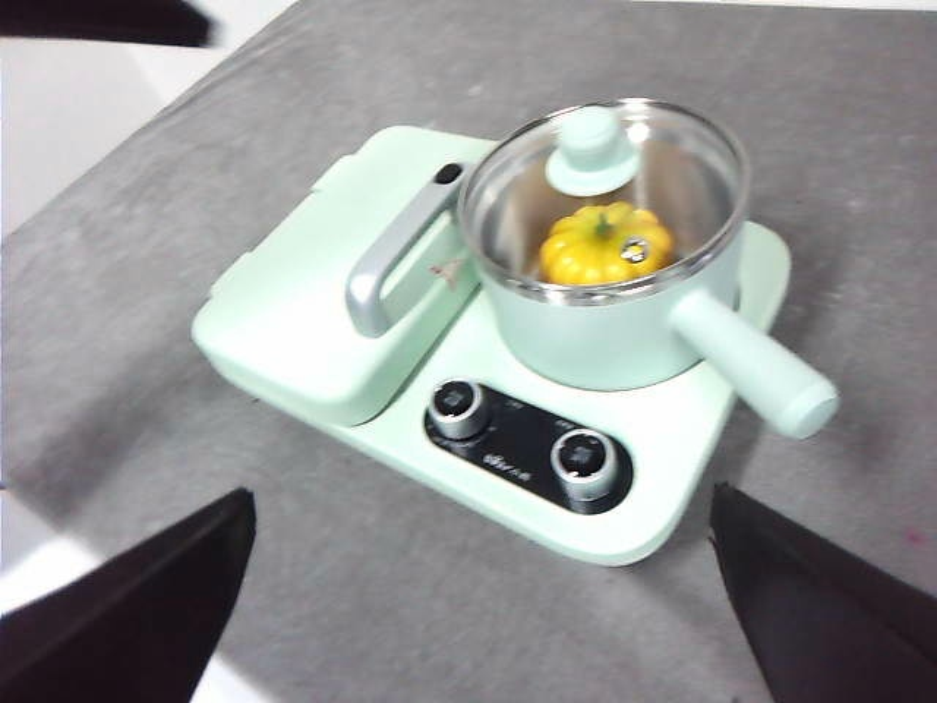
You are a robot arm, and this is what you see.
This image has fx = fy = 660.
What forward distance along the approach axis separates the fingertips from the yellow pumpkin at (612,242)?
Roughly 28.5 cm.
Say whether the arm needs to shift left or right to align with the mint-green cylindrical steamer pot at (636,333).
Confirmed: right.
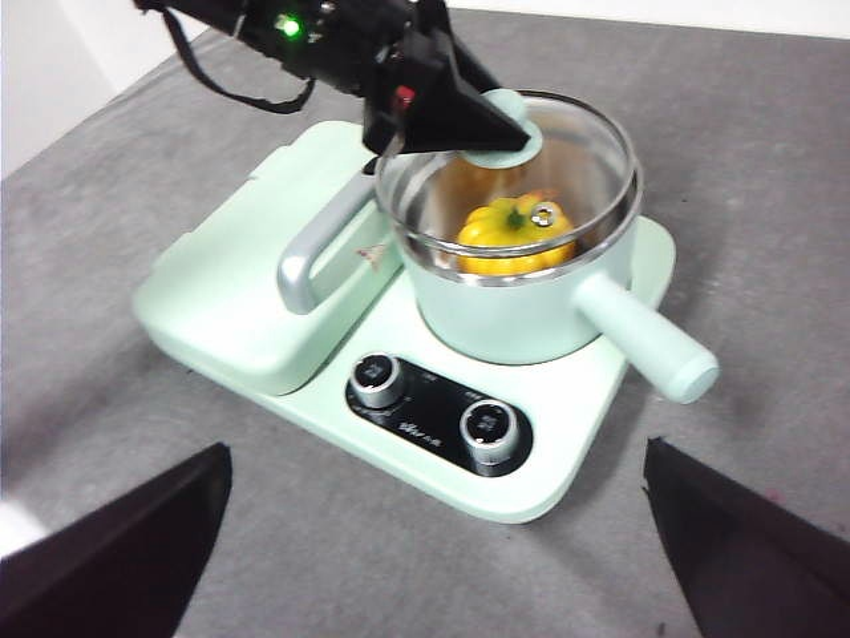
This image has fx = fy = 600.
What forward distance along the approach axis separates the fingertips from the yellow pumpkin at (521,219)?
Roughly 29.2 cm.
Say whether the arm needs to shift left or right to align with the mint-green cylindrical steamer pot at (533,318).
Confirmed: right.
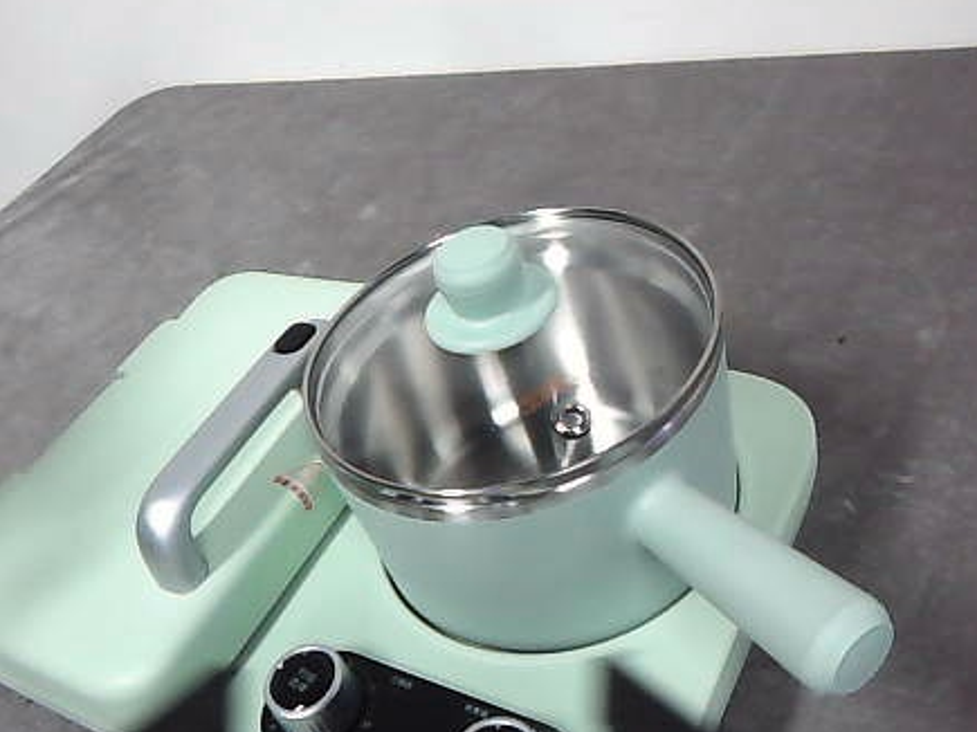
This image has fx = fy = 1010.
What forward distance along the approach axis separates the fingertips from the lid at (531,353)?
Roughly 25.3 cm.
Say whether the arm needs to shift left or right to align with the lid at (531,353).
Confirmed: right.
